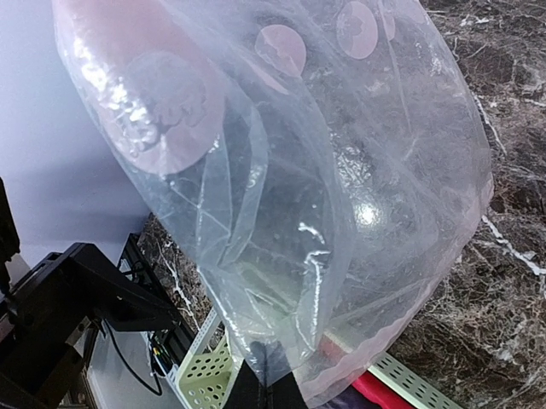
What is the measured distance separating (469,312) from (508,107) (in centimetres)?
22.2

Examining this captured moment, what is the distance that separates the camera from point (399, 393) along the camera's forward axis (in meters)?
0.17

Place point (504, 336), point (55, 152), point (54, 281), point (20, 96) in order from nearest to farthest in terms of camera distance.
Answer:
point (54, 281) → point (504, 336) → point (20, 96) → point (55, 152)

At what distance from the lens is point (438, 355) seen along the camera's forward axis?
225 mm

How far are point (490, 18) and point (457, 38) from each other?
0.214 ft

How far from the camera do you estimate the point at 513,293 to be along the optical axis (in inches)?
7.66

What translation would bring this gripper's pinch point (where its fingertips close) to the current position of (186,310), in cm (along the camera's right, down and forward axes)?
(-13.7, 13.1, 38.0)

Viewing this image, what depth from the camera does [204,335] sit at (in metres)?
0.32

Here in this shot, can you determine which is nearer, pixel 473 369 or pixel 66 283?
pixel 66 283

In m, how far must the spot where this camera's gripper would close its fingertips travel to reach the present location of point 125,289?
0.10

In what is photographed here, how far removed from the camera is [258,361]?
7.6 cm

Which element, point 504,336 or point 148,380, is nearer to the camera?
point 504,336

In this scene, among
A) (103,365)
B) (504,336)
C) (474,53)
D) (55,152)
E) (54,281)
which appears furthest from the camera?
(103,365)

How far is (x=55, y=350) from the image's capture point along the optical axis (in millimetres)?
135

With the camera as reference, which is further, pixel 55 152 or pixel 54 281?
pixel 55 152

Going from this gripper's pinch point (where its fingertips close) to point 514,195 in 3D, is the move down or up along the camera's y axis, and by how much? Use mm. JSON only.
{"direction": "up", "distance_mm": 61}

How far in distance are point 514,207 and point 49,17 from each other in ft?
2.57

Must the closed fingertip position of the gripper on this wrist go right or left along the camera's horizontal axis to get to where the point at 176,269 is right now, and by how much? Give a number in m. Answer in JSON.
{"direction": "left", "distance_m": 0.167}

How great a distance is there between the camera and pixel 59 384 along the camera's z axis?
4.90 inches

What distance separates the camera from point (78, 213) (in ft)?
1.91

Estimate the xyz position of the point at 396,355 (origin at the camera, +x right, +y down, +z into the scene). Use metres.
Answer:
(0.134, 0.154, 0.252)

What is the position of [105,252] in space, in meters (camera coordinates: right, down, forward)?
(-0.408, 0.121, 0.665)

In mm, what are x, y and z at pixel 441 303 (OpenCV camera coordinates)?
(173, 97, 240)

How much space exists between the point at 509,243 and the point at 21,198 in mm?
806

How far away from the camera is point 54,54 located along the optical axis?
1.387ft

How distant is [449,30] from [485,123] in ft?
0.52

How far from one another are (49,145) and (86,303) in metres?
0.49
